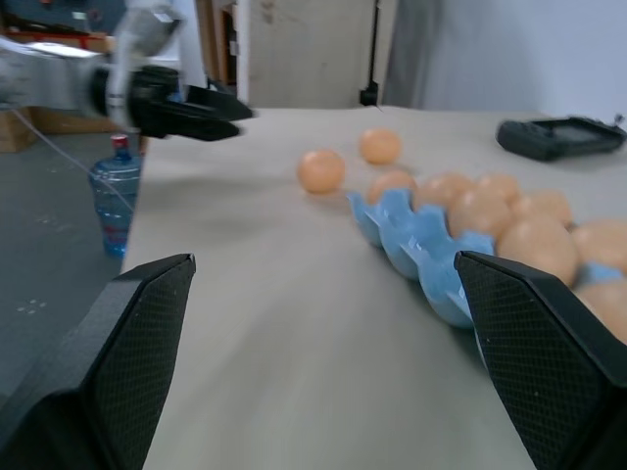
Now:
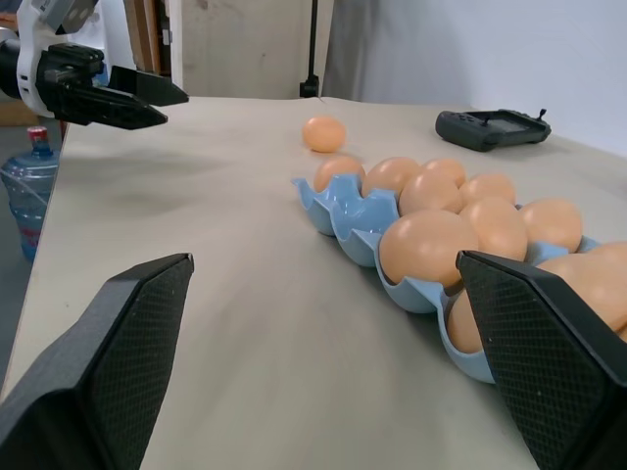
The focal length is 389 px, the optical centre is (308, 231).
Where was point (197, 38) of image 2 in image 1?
[262, 51]
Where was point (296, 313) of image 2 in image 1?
[344, 320]
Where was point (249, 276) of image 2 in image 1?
[303, 284]
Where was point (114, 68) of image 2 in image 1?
[190, 87]
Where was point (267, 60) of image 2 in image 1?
[328, 69]
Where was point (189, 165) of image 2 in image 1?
[252, 177]
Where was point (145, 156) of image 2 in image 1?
[214, 168]
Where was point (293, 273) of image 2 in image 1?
[343, 283]
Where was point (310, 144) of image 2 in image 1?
[366, 156]
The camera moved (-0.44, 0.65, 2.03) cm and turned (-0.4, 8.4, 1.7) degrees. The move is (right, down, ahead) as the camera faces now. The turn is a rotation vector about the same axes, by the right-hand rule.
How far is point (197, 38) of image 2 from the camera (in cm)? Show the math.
Match in image 1: (262, 51)
Lens distortion: small
Corrected for the turn = (262, 51) rotated by (0.4, -8.4, -1.7) degrees = (197, 45)
Disparity in y = 45 − 38 = 7 px, too small to triangulate
Estimated depth ≈ 94.3 cm
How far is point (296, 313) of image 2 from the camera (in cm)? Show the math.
Match in image 1: (344, 320)
Lens distortion: small
Corrected for the turn = (344, 320) rotated by (0.4, -8.4, -1.7) degrees = (289, 317)
Disparity in x = 289 − 296 = -7 px, too small to triangulate
Estimated depth ≈ 19.9 cm
